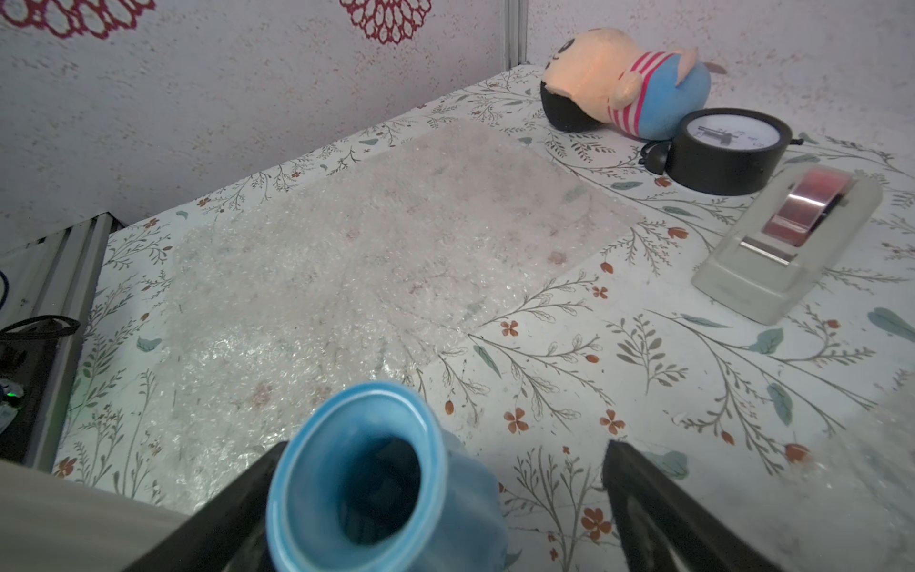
[request] In the image, to point at the tape dispenser, up or down for the end effector?
A) down
B) up
[reply] B
[request] lateral offset of the tape dispenser from the gripper fingers?
A) left: 9 inches
B) right: 9 inches
[reply] B
[request] how far is the tape dispenser in front of gripper along the direction its pointing
A) 2 inches
B) 9 inches
C) 6 inches
D) 4 inches
[reply] C
